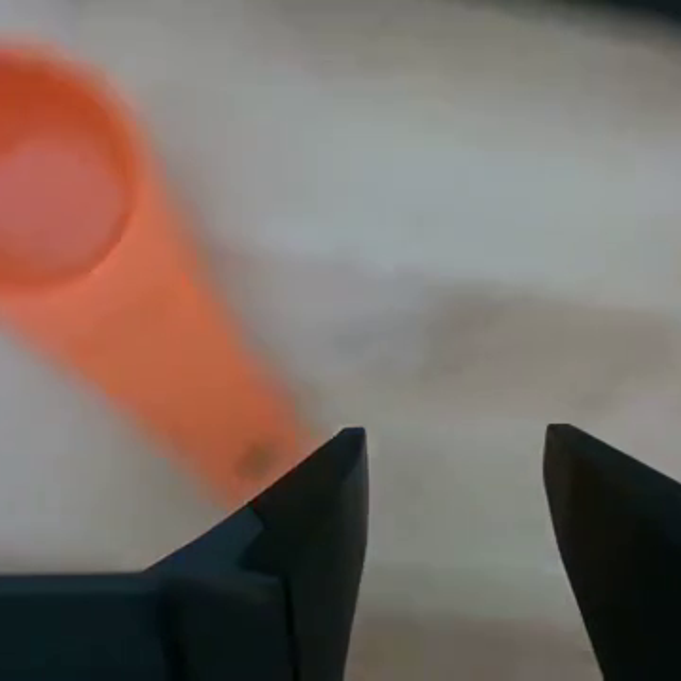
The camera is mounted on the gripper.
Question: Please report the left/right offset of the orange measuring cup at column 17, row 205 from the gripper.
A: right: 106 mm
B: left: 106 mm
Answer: B

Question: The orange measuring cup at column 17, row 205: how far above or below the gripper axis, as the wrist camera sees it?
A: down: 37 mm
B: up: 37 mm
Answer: B

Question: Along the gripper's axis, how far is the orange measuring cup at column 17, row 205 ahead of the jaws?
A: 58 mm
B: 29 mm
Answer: A

